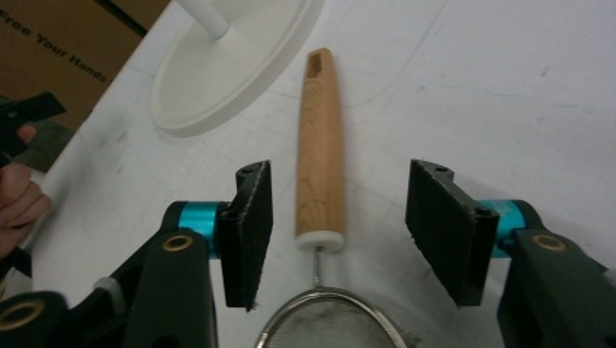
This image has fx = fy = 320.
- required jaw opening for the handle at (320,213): 0.8 inches
